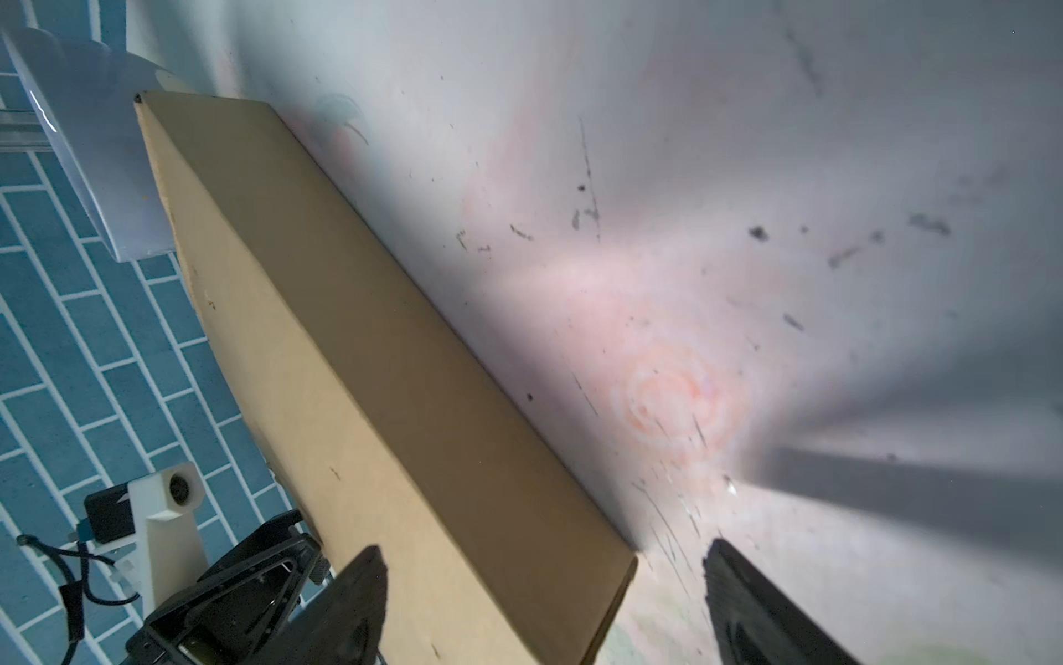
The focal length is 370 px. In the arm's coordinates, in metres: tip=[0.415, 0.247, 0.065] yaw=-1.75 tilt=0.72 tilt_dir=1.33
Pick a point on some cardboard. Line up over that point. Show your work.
Cardboard: at (407, 455)
Spot straight below the gripper: (631, 458)
Offset right in the image ≈ -0.054 m
Offset up in the image ≈ 0.003 m
Image right, in the arm's axes = (cos(yaw), sin(yaw)) = (cos(-1.75), sin(-1.75)) = (-0.178, -0.984)
Image up, in the arm's axes = (-sin(yaw), cos(yaw)) = (0.984, -0.178)
Move = offset right · image right + offset up · image up = -0.054 · (-0.178, -0.984) + 0.003 · (0.984, -0.178) = (0.013, 0.053) m
Goal = tip + move = (0.415, 0.247) + (0.013, 0.053) = (0.428, 0.300) m
Distance to move = √(0.013² + 0.053²) = 0.055 m
Lined up before moving (within 0.02 m)? 0.055 ≥ 0.02, so no
